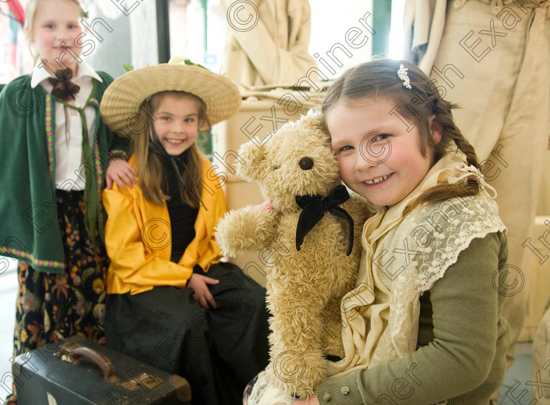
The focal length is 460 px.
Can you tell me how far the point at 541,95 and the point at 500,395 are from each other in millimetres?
1051

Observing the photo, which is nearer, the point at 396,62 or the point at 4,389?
the point at 396,62

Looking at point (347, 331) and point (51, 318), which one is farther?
point (51, 318)

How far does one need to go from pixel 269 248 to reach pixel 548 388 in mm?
973

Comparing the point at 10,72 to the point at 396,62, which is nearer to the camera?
the point at 396,62

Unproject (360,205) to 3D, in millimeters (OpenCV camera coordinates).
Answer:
(159, 6, 847)

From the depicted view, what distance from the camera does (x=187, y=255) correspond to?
56.2 inches

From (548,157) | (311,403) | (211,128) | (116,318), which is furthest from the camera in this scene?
(548,157)

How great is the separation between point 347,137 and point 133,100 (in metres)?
0.87

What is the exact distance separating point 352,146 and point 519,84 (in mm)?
930

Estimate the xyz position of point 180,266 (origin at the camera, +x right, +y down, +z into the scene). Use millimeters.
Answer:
(-286, 193, 1368)

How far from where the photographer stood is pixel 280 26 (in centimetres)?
197

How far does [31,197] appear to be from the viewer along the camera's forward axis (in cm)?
128

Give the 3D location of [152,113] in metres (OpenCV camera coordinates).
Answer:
(-0.38, -0.27, 1.41)

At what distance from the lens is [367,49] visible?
9.28 ft

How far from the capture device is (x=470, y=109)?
1419mm

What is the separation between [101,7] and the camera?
2671mm

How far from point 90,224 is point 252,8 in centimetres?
112

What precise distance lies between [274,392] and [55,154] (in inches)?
38.0

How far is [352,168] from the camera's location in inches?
29.4

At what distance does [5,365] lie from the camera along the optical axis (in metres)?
1.87

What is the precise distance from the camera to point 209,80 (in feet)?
4.60

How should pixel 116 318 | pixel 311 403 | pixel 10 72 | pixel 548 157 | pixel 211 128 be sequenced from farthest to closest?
pixel 10 72, pixel 548 157, pixel 211 128, pixel 116 318, pixel 311 403
